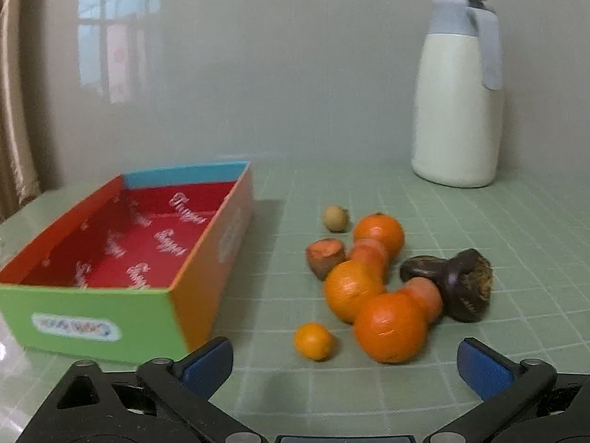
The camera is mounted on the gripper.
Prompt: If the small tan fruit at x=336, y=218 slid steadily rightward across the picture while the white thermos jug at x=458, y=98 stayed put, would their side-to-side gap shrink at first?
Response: yes

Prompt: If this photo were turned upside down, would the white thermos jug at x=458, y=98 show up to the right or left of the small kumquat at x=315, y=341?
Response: left

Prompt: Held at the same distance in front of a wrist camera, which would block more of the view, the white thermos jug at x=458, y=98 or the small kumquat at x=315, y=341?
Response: the white thermos jug

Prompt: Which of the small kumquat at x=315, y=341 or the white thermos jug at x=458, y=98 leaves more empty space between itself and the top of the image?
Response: the small kumquat

